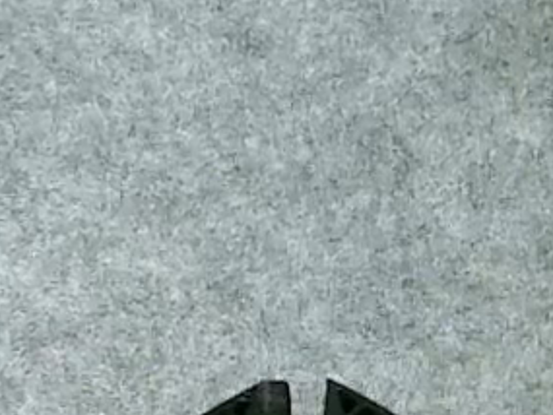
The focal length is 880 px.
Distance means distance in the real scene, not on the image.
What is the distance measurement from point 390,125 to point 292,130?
0.027 m

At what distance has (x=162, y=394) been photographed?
25.7 centimetres

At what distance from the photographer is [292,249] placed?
9.72 inches

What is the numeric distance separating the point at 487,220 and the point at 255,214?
0.065 m

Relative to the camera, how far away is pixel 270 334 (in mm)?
252

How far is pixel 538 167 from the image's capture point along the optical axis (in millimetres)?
238

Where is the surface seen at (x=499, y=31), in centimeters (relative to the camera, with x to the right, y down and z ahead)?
(5.9, -4.6, 23.3)

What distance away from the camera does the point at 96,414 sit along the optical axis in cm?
25.9

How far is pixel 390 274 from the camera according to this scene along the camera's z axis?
0.807 feet

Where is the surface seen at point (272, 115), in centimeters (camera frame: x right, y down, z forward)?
(-0.1, -2.5, 24.1)

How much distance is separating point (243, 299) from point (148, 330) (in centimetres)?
2.9

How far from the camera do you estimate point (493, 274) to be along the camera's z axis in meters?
0.244

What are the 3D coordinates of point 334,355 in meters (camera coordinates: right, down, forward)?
(0.017, 0.043, 0.251)

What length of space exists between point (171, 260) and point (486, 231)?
3.48 inches

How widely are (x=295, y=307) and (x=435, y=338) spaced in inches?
1.61

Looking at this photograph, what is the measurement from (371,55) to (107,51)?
0.231 feet

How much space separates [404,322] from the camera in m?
0.248

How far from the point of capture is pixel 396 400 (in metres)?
0.252
